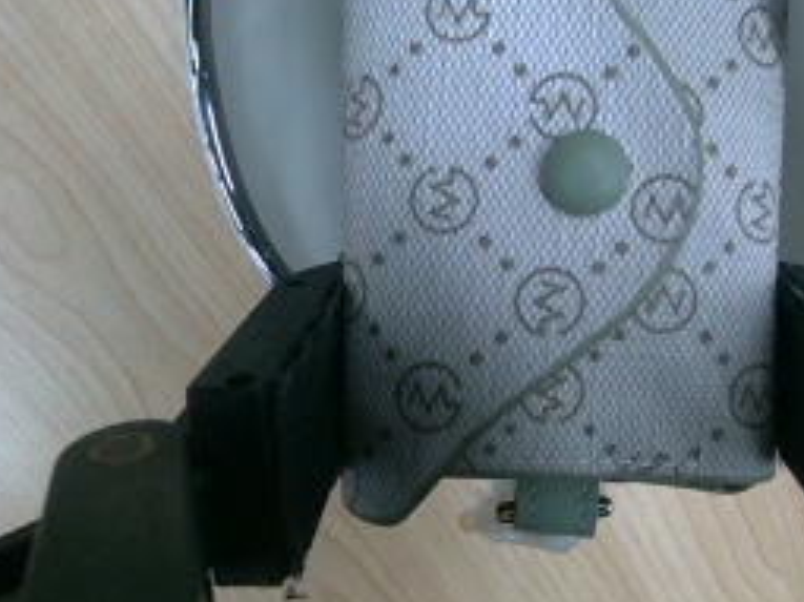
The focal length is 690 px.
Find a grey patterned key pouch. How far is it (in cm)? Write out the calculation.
Position in the image: (562, 14)
Edges: (348, 204), (777, 204)
Size in pixels = 777 − 348 = 429 px
Actual size ≈ 5.1 cm
Distance = focal length × actual size / size in pixels = 690 × 5.1 / 429 = 8.2 cm
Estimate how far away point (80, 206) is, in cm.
16.3
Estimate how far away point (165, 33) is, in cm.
16.0
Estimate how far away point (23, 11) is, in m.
0.152
